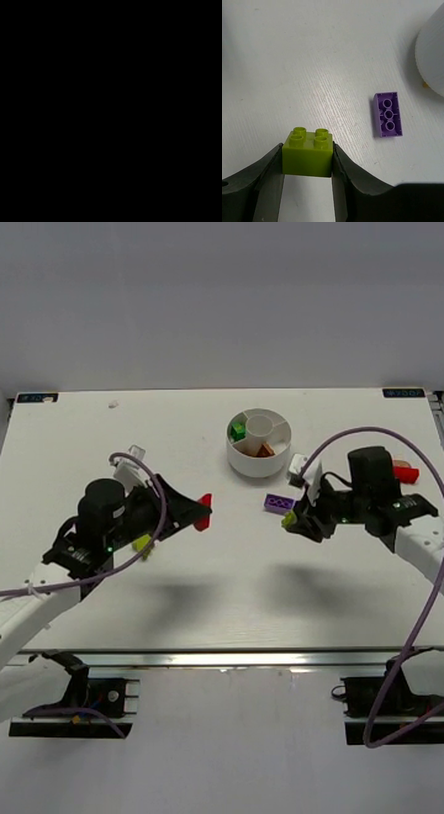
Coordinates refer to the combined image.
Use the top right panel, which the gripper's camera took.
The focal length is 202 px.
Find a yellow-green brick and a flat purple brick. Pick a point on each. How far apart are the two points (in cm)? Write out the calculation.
Yellow-green brick: pixel (308, 148), depth ≈ 12.3 cm
Flat purple brick: pixel (388, 114), depth ≈ 28.8 cm
Difference across the image ≈ 11.3 cm
Depth difference = 28.8 - 12.3 = 16.5 cm
Straight-line distance = sqrt(difference across the image^2 + depth difference^2) = sqrt(11.3^2 + 16.5^2) = 20.0 cm
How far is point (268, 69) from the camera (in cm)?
30.2
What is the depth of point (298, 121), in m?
0.297
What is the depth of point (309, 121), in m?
0.297
